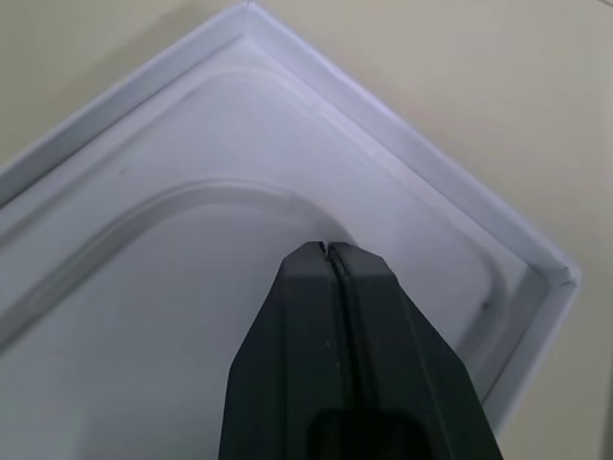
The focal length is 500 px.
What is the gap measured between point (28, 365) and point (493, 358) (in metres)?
0.087

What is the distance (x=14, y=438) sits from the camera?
0.259 feet

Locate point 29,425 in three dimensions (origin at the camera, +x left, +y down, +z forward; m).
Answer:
(0.046, 0.033, 0.080)

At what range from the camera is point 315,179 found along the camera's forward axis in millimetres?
109

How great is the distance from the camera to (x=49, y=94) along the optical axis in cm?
9.5

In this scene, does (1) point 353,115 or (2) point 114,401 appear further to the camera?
(1) point 353,115

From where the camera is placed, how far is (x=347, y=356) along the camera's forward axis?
6.5 centimetres

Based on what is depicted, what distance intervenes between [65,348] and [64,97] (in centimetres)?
4.8

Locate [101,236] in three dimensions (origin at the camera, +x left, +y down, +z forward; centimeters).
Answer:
(3.9, 0.1, 9.3)

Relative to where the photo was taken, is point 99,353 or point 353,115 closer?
point 99,353

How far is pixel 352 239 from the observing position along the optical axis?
10.4cm

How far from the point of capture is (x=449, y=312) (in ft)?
0.339

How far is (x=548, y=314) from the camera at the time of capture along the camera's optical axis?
0.103 metres

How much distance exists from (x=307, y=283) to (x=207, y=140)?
0.159 ft

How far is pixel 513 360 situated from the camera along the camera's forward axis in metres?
0.099

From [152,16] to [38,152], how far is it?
0.039 meters

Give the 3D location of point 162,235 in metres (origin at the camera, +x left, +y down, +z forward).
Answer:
(0.028, 0.001, 0.096)

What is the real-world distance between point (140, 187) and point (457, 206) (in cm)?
6.8

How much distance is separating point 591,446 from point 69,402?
9.9cm

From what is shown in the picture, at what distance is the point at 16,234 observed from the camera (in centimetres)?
8.8
